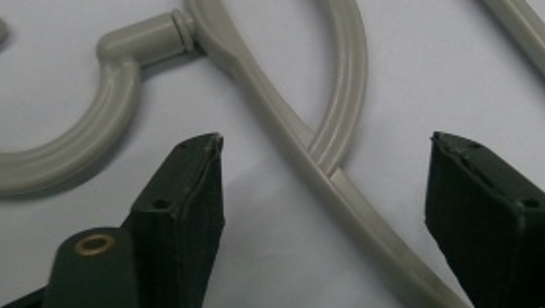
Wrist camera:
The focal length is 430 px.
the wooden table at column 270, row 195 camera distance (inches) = not in the image
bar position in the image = column 357, row 208
